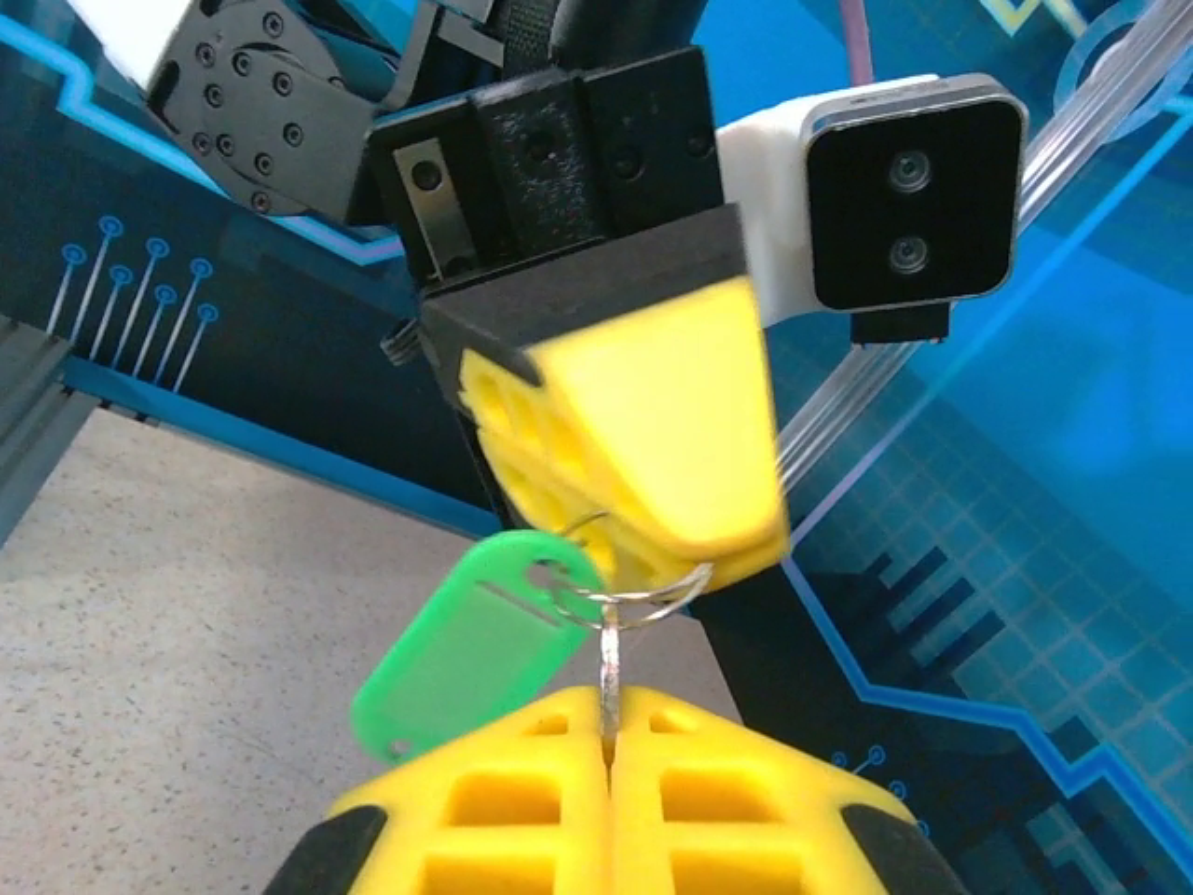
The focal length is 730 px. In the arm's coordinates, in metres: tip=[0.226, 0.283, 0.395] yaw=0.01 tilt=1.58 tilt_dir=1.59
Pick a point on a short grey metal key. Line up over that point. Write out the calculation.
Short grey metal key: at (610, 668)
Where the gripper would land: below the image
Offset right in the image ≈ -0.006 m
Offset up in the image ≈ -0.001 m
Image right, in the arm's axes = (cos(yaw), sin(yaw)) = (cos(0.01), sin(0.01)) = (1.000, 0.010)
Image up, in the arm's axes = (-sin(yaw), cos(yaw)) = (-0.010, 1.000)
Move = offset right × image right + offset up × image up = -0.006 × (1.000, 0.010) + (-0.001) × (-0.010, 1.000) = (-0.006, -0.001) m
Target = tip + move = (0.226, 0.283) + (-0.006, -0.001) = (0.220, 0.282) m
Distance to move = √((-0.006)² + (-0.001)²) = 0.006 m
Lined up before moving (within 0.02 m)? 0.006 < 0.02, so yes
